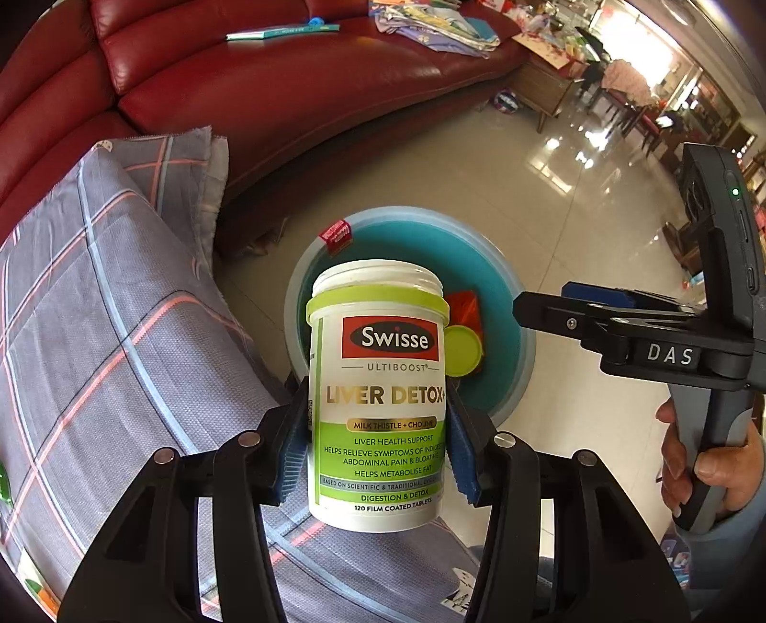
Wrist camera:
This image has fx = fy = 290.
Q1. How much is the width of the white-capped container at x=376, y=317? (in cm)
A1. 4.5 cm

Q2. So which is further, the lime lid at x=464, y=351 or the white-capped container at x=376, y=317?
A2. The lime lid

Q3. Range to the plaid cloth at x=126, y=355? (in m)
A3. 0.143 m

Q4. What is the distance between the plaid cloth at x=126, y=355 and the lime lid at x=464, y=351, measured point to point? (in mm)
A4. 290 mm

